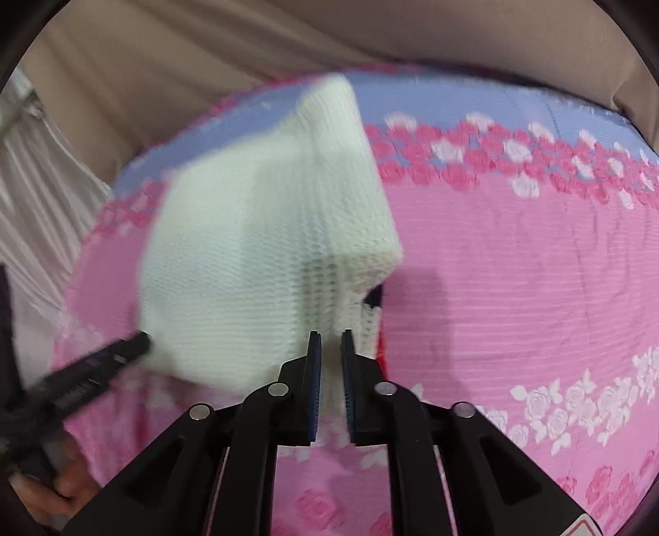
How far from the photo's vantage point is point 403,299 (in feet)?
0.589

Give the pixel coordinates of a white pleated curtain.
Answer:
(37, 198)

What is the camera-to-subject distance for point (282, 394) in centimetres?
7.4

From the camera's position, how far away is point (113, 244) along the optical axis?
338mm

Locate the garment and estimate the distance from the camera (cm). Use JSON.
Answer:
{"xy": [255, 248], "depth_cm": 14.7}

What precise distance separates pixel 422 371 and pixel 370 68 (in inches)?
19.67

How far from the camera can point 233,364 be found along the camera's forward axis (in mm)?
141

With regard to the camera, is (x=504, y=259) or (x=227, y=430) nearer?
(x=227, y=430)

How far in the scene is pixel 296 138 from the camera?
179 mm

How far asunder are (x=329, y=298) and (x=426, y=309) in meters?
0.085

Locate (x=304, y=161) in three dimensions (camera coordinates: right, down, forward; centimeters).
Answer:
(-1.7, -7.8, 16.1)

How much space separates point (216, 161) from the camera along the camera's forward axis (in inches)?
8.01

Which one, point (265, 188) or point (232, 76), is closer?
point (265, 188)

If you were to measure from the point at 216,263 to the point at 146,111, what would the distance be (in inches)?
24.52

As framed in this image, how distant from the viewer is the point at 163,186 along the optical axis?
1.149 ft

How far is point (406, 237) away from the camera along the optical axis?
199mm

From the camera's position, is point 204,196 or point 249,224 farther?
point 204,196

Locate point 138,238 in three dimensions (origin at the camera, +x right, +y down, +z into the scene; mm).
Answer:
(-297, -59, 310)

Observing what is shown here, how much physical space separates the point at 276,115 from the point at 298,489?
1.504ft
